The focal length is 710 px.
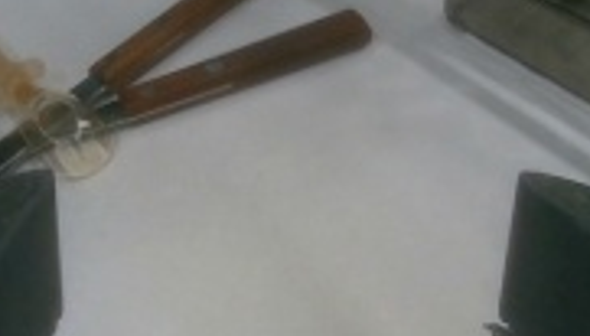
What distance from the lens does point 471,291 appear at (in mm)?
208

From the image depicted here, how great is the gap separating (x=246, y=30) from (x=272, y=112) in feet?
0.16

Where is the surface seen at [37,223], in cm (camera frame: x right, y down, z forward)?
(-3.3, 0.7, 8.8)

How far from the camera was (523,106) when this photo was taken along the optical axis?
0.25 m

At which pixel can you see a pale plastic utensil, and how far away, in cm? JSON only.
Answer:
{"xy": [1, 60], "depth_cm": 27.6}

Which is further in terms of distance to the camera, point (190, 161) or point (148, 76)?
point (148, 76)

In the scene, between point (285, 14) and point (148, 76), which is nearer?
point (148, 76)

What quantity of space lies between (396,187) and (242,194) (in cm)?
5.0

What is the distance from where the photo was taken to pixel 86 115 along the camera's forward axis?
256 millimetres

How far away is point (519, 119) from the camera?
25.0 cm

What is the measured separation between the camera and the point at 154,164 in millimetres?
247

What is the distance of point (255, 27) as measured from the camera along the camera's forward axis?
0.29m

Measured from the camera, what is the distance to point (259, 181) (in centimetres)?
23.9

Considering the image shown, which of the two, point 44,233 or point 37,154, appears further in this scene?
point 37,154

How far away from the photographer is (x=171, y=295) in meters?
0.21

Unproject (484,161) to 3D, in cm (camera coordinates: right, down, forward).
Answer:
(6.1, -0.2, 23.9)

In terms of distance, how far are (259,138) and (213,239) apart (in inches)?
1.77

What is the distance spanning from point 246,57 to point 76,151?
0.235 ft
